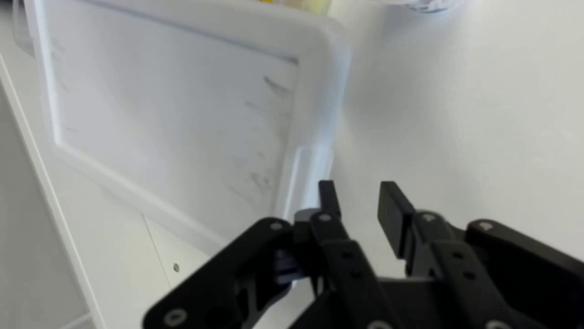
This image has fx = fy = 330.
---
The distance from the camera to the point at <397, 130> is 302 mm.
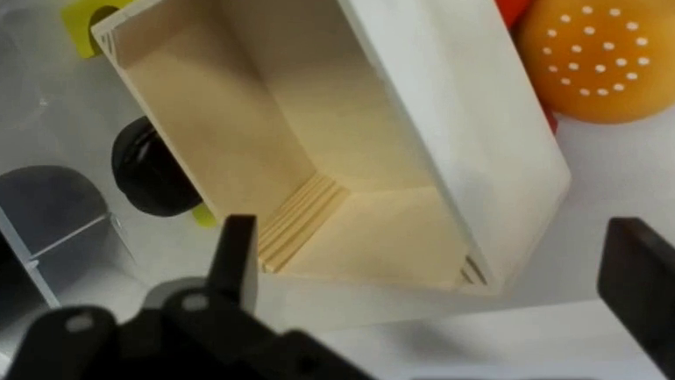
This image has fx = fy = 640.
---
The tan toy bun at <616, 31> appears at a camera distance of 235 mm.
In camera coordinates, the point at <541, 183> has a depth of 227 mm.
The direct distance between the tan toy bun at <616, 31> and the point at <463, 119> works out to 82 mm.
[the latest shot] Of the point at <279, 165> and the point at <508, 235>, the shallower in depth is the point at <508, 235>.
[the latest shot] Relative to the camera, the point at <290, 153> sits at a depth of 315 mm.
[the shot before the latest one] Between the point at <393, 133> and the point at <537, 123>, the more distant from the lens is the point at <393, 133>.
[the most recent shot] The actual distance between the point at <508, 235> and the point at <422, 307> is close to 164 mm.
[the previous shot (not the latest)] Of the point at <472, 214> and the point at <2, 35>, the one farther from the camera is the point at <2, 35>.
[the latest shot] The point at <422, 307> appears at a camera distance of 365 mm.
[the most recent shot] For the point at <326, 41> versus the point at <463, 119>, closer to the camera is the point at <463, 119>.
